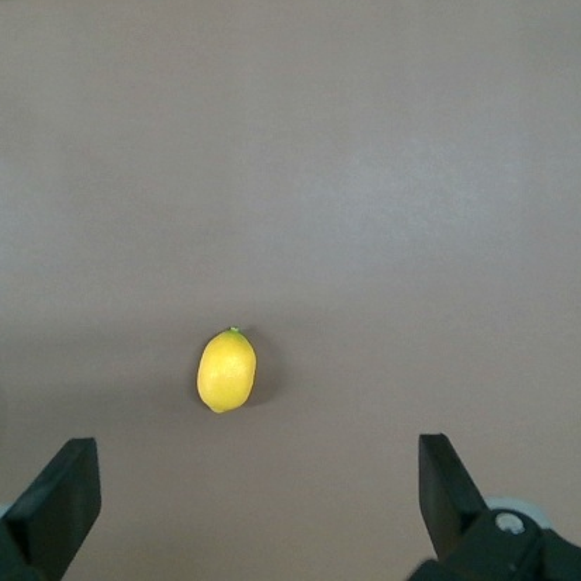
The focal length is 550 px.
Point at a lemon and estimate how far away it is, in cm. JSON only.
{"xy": [225, 380], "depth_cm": 57.1}
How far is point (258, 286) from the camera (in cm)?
63.0
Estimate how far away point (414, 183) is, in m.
0.623
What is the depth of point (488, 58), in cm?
62.0
